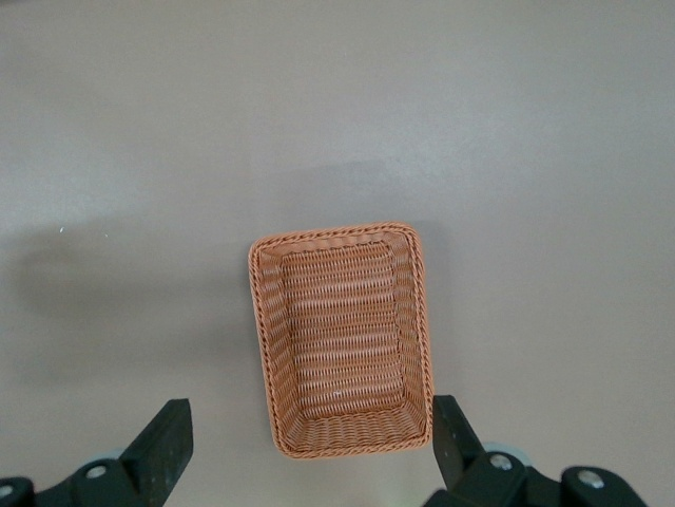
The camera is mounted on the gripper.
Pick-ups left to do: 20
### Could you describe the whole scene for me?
An empty orange-brown woven basket sits on a plain, slightly shiny grey surface. Two dark gripper fingers reach in from the bottom edge, and soft shadows fall across the left side.

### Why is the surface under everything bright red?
It isn't red; the surface is a plain grey.

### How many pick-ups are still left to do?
There are 20 pick-ups left to do.

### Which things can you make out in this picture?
I can see a woven basket and the two black fingers of a gripper.

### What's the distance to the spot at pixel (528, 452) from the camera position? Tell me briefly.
Estimated at 66.4 cm.

